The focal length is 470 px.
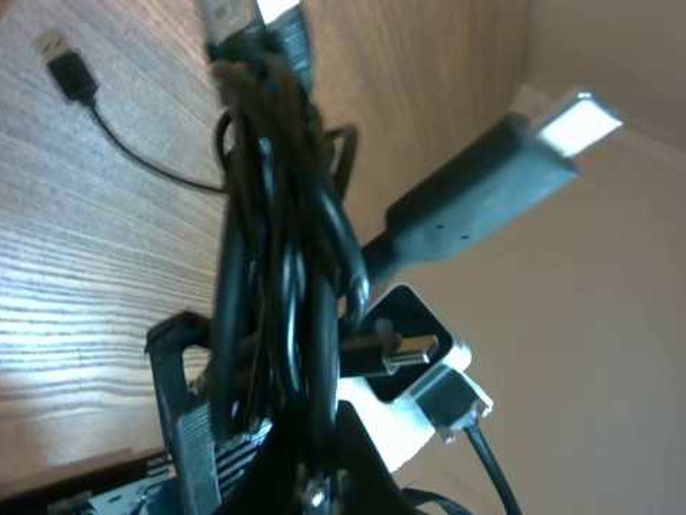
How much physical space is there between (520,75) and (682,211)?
336mm

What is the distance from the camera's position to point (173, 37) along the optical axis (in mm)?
252

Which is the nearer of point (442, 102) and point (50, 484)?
point (50, 484)

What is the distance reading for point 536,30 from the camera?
698 mm

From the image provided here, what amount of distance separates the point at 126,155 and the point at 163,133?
0.087 ft

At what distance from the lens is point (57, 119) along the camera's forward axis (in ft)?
0.738

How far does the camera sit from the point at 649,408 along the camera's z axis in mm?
719

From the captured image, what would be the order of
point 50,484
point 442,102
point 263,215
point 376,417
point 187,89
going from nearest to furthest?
point 263,215 < point 376,417 < point 187,89 < point 50,484 < point 442,102

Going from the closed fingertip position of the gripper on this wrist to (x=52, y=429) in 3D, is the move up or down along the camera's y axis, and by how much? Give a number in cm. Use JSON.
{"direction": "down", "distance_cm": 10.0}

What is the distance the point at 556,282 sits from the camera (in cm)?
78.6

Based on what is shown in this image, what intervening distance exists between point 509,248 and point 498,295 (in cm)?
8.5

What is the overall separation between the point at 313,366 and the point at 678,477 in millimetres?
840

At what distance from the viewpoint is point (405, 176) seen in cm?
63.5

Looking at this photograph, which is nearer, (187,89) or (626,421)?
(187,89)

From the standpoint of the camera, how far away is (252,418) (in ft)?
0.318

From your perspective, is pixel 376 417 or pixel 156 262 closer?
pixel 376 417

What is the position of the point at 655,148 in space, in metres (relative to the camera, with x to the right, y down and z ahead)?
(0.508, -0.178, 0.772)

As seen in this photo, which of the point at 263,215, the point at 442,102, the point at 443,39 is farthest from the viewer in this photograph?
the point at 442,102

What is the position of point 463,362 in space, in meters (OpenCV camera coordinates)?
(0.049, 0.043, 0.192)

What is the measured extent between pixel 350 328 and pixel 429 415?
0.113 metres

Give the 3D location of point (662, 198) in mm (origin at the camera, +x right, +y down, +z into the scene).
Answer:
(512, -95, 760)

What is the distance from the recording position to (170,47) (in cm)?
25.4

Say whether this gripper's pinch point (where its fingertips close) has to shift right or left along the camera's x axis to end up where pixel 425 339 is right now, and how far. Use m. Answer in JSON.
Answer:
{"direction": "right", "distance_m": 0.039}

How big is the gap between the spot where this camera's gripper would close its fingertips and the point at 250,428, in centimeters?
1.5

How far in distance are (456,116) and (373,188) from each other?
0.196 metres

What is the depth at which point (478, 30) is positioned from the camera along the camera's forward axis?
22.24 inches

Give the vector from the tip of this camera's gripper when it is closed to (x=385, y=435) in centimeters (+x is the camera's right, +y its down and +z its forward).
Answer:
(2.2, 3.8, 9.2)
